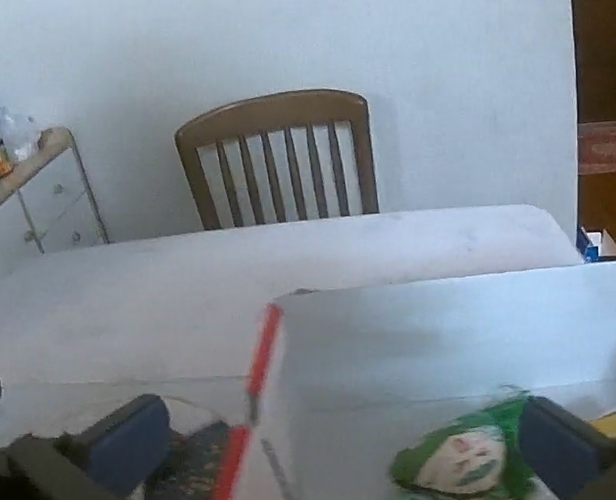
[INFO] camera range to the point at <533, 183>: 4.7 ft
[INFO] the point at <170, 133> observed depth: 4.7 ft
[INFO] measured distance the point at <297, 110> to the point at <156, 92>: 1.2 ft
[INFO] the point at <213, 375> range from camera: 1.7 ft
[INFO] range to the point at <40, 236>: 4.2 ft
[INFO] the point at <91, 344> depth: 2.0 ft
[INFO] the point at <156, 92> depth: 4.6 ft
[INFO] the point at <297, 110> distance to camera: 4.3 ft
